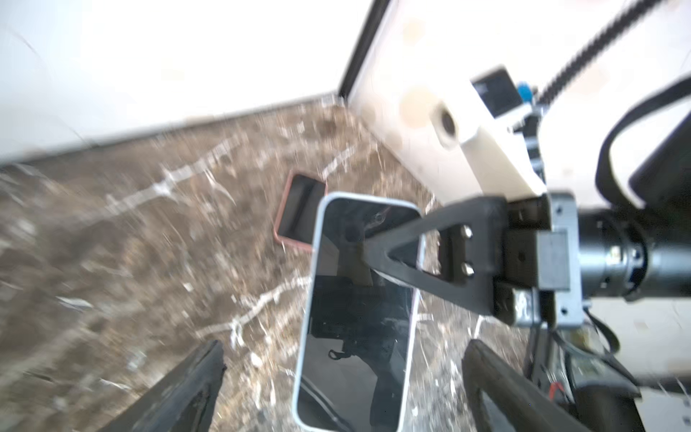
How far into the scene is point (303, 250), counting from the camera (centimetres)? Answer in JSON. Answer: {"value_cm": 40.1}
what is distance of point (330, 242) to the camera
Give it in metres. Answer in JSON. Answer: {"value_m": 0.166}
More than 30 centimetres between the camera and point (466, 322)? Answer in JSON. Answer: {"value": true}
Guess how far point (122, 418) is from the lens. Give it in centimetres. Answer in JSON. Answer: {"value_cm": 6.0}
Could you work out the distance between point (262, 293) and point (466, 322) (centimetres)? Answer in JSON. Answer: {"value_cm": 37.5}
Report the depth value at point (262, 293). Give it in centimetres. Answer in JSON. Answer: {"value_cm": 34.2}
